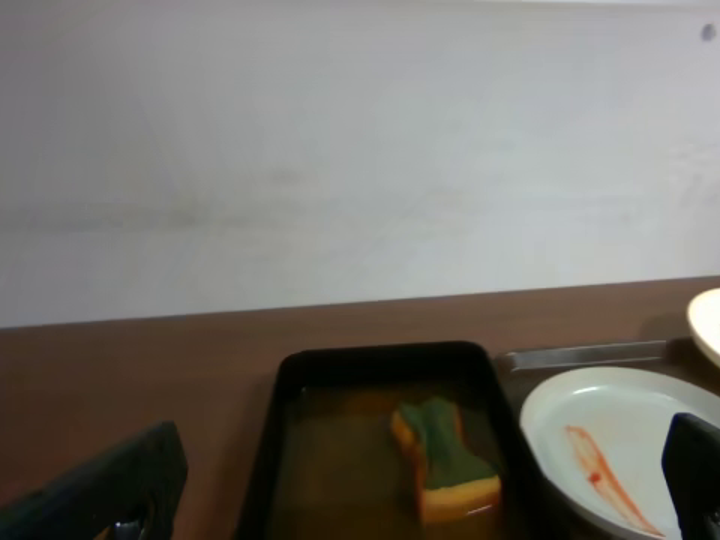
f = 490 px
Turning the picture 90 degrees anticlockwise into portrait, which half would hold the plate at [597, 413], the bottom or top? top
Of two statements, 'the plate at [597, 413] is left of the centre' and 'the plate at [597, 413] is right of the centre', which is true, the second or the first? the second
